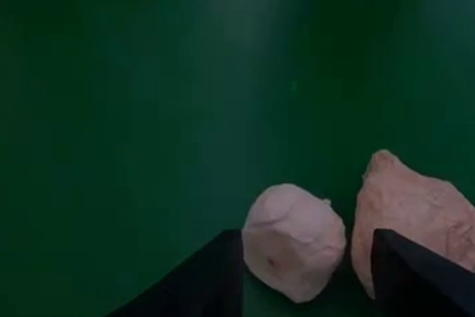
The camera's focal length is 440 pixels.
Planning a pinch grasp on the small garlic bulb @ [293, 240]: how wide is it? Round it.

3 cm

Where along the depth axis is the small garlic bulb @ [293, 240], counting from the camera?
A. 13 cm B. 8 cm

A

